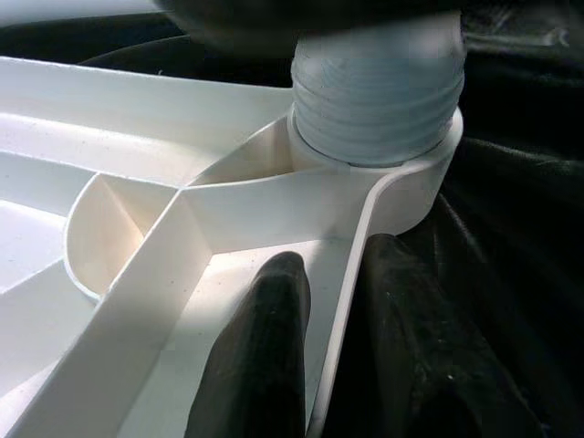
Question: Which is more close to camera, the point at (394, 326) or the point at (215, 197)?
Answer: point at (394, 326)

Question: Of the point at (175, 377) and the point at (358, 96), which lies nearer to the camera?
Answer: point at (358, 96)

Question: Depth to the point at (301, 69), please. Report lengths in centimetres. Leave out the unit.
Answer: 9.2

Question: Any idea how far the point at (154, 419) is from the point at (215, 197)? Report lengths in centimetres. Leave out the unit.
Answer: 6.7

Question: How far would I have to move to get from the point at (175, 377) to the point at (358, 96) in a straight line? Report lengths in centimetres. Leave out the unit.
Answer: 9.5

